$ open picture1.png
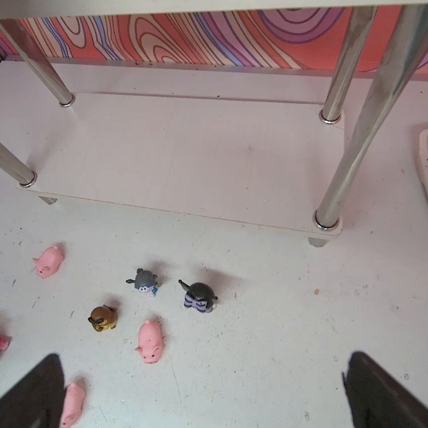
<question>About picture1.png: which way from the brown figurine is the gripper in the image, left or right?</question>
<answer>right</answer>
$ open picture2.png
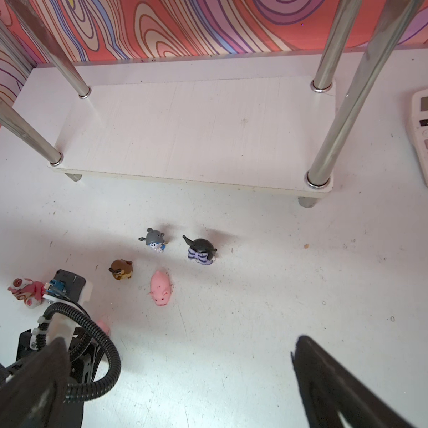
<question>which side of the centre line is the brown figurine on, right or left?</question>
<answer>left</answer>
